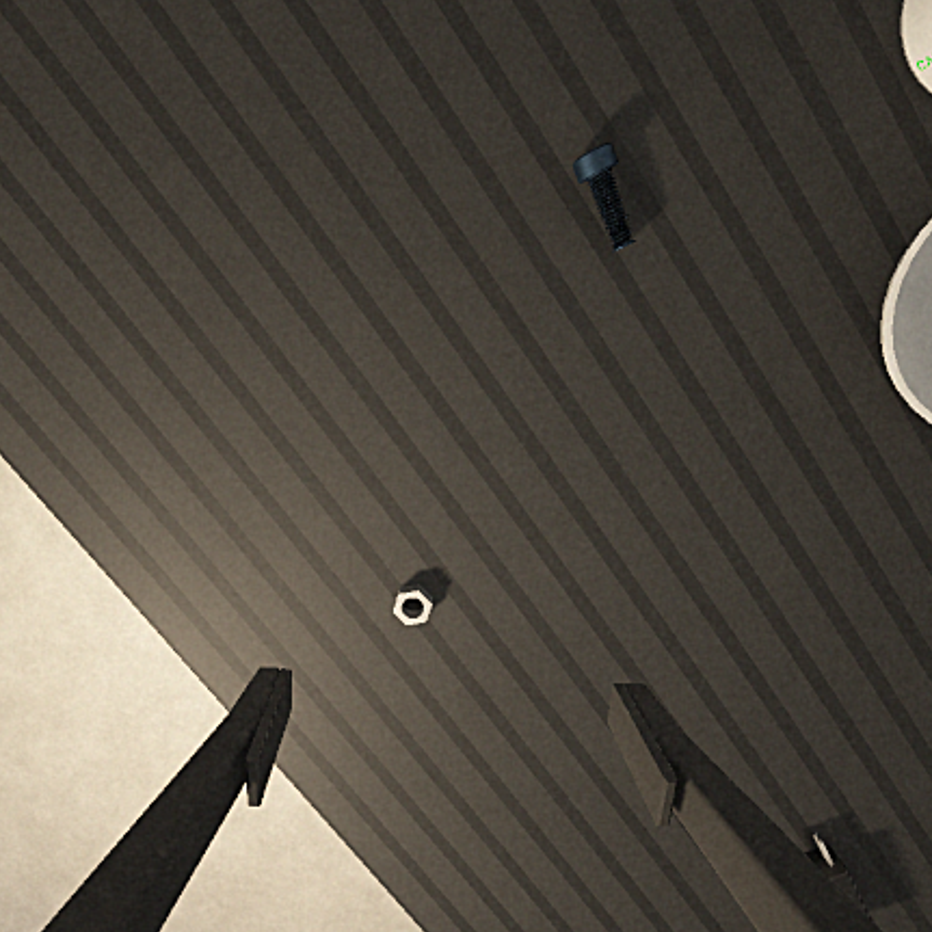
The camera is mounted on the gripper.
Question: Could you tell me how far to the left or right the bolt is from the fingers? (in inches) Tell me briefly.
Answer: For the bolt: 2.5 inches to the right.

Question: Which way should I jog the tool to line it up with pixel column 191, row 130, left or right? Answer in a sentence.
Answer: I'd say left.

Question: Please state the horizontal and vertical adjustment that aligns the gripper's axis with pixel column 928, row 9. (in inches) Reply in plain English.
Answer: Needs 6.5 inches to the right and 6.9 inches up to point at pixel column 928, row 9.

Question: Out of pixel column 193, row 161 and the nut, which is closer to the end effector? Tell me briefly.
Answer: The nut.

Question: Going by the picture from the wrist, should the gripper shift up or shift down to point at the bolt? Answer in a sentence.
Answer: Shift up, then it points at the bolt.

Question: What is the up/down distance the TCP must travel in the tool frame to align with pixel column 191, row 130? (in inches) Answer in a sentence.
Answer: Nudge it 5.9 inches up.

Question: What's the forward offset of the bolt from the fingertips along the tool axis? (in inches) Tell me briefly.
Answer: Around 6.0 inches to go.

